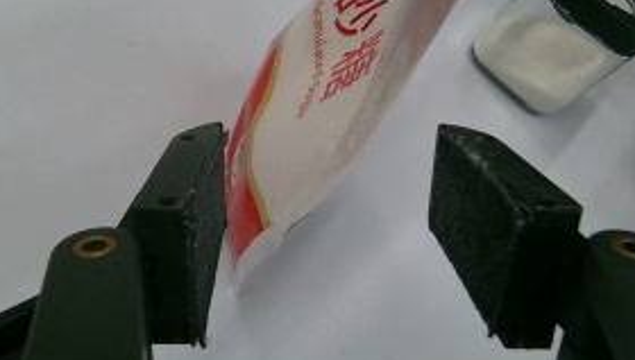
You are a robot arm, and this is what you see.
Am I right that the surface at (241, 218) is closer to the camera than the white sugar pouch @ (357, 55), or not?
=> no
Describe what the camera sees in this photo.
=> A white and red bag labelled as granulated sugar is seen between the two black jaws of a gripper. At the upper right is a clear container with white granules inside and a black part at its top. Everything is set against a plain, pale surface.
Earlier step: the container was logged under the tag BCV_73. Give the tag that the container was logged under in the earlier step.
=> BCV_73
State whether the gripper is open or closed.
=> The gripper is open.
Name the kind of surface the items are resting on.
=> A plain white surface
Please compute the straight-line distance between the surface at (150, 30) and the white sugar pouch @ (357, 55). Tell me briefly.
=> Best guess: 5.9 inches.
